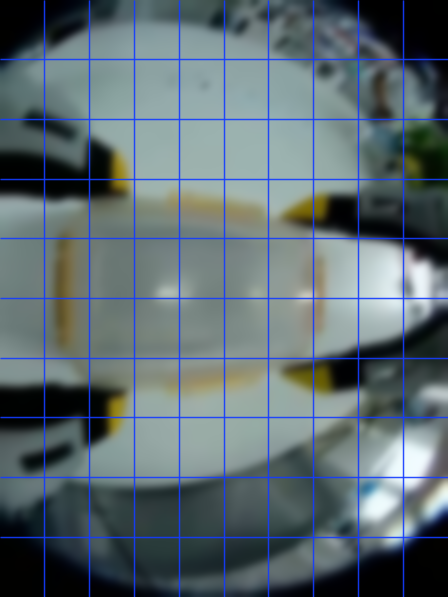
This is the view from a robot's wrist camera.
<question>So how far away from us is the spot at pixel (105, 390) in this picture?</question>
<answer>approx. 7.8 centimeters</answer>
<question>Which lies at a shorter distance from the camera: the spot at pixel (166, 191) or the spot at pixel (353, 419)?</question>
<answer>the spot at pixel (166, 191)</answer>
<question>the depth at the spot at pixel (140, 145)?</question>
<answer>approx. 15.0 centimeters</answer>
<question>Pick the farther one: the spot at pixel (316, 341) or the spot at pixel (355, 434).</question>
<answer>the spot at pixel (355, 434)</answer>
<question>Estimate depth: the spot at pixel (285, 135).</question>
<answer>approx. 21.8 centimeters</answer>
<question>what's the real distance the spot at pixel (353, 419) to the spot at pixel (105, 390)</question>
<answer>approx. 281.8 centimeters</answer>
